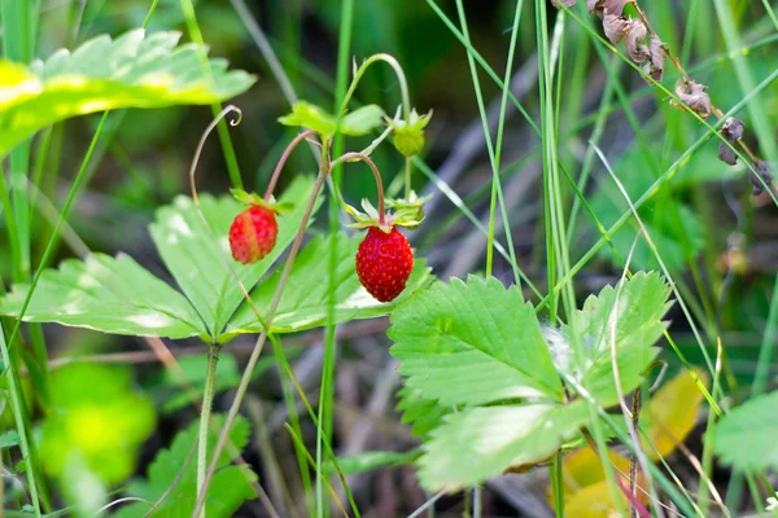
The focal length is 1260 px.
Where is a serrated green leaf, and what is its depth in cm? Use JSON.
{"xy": [315, 293], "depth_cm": 24.6}
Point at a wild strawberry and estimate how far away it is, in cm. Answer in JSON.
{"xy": [384, 263], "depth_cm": 22.7}
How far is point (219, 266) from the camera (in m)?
0.261
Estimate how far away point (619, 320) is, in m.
0.217
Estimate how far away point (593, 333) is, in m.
0.219
